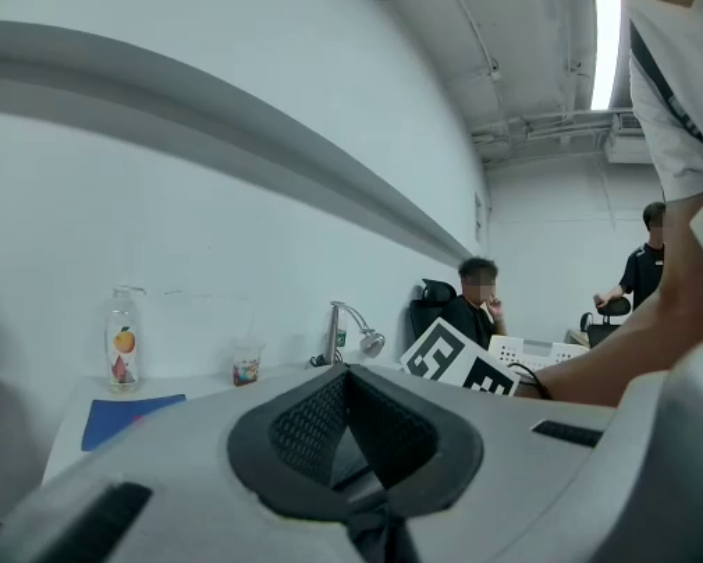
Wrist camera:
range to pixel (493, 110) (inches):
65.8
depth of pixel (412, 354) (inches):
7.8
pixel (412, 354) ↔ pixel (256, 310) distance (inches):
21.7
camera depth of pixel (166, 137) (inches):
14.0
